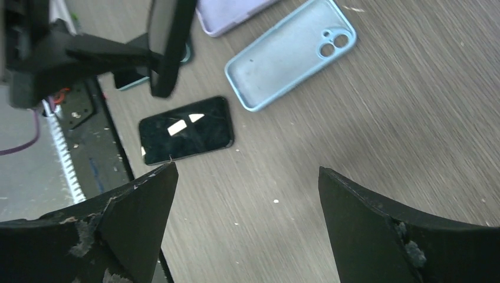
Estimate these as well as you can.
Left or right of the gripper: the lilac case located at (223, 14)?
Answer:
left
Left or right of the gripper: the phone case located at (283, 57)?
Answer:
right
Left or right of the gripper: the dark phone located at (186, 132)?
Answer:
left
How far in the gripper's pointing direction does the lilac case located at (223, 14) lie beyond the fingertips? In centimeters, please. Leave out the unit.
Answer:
26.8
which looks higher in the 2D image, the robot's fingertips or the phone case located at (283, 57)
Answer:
The phone case located at (283, 57).
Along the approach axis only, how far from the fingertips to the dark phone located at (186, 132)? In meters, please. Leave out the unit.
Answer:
0.152
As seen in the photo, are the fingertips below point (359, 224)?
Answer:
Nope.
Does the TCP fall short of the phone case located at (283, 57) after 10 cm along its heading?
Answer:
Yep.
